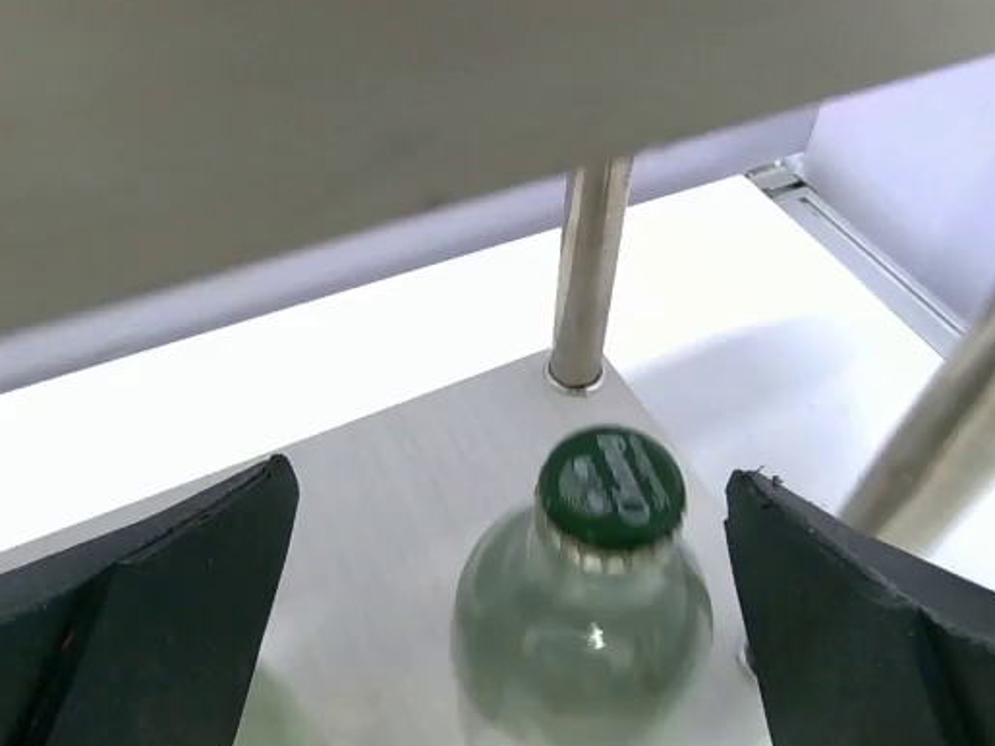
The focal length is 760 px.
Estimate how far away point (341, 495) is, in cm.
32.0
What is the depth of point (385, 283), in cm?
49.1
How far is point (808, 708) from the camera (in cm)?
10.4
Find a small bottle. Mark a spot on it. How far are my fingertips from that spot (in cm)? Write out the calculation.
Where the fingertips would meet: pixel (508, 483), depth ≈ 14.9 cm
Small bottle: pixel (582, 629), depth ≈ 14.9 cm
Forward = object depth - fingertip depth = 14.9 - 14.9 = 0.0 cm
Right of the fingertips ≈ 1.5 cm
Down from the fingertips ≈ 2.9 cm
Distance = √(forward² + right² + down²) = √(0.0² + 1.5² + 2.9²) = 3.3 cm
